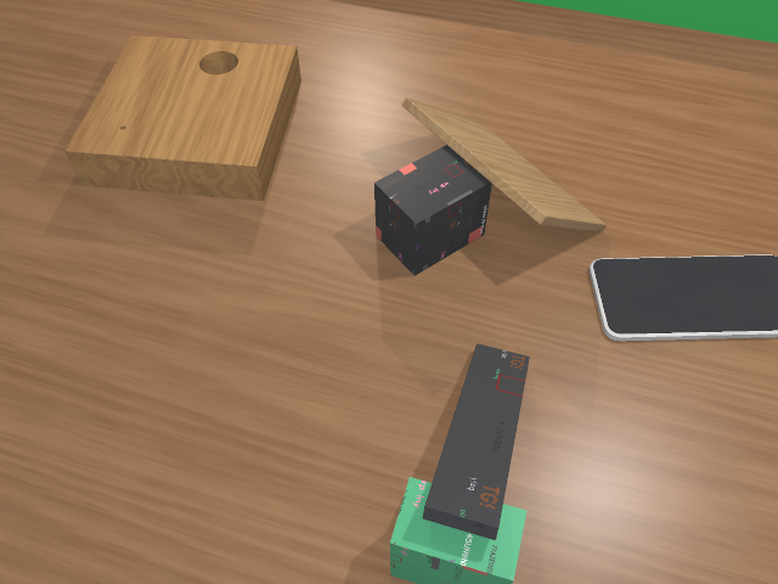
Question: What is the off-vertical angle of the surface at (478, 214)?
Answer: 0°

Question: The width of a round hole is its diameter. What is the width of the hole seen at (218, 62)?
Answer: 1.5 in

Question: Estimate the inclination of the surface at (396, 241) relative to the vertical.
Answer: 0°

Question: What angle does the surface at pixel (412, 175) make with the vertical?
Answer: 90°

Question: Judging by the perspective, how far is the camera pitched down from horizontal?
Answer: 53°

